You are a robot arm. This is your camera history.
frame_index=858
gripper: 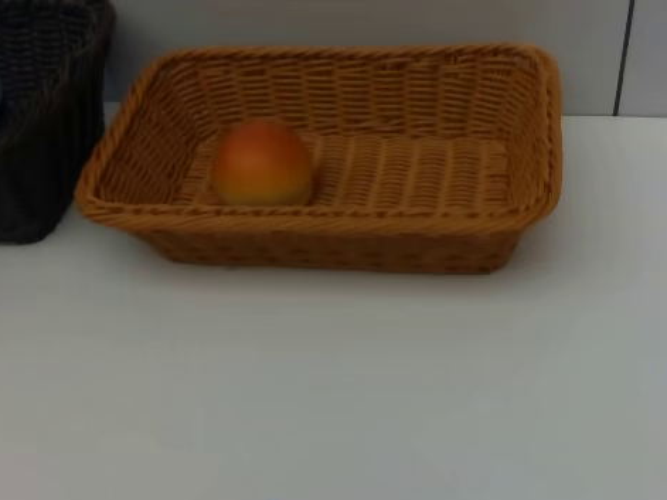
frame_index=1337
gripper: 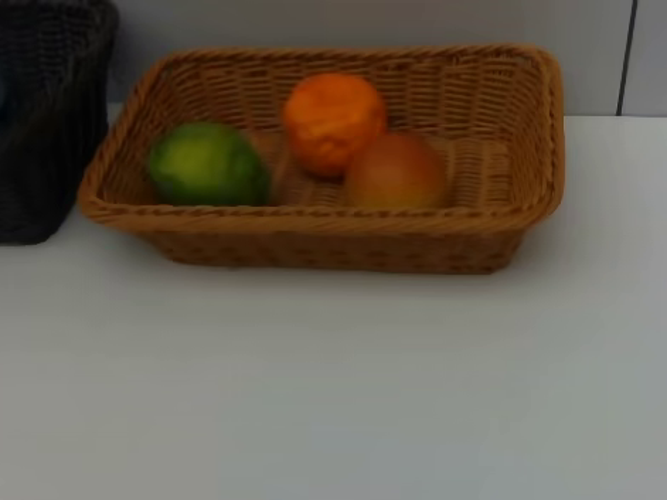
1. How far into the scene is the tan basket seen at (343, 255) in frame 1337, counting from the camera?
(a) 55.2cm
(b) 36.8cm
a
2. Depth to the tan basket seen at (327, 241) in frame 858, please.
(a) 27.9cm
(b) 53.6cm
b
